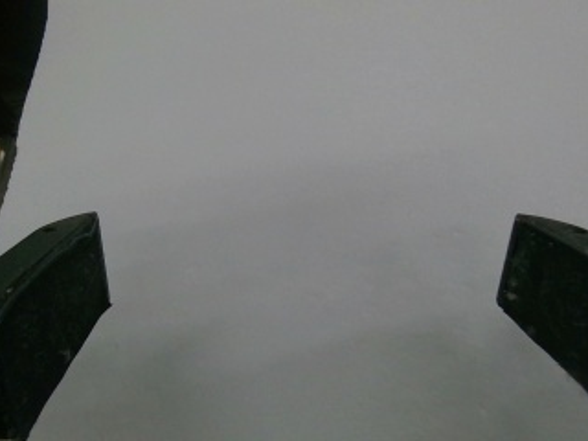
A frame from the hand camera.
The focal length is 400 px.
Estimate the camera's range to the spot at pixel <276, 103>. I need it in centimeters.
19.8 cm

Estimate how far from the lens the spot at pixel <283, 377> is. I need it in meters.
0.129 m

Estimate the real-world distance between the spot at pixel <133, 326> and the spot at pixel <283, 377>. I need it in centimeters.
5.8 cm

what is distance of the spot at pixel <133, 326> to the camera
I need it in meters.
0.141 m

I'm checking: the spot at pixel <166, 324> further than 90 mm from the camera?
Yes

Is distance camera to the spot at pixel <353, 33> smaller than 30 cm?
Yes

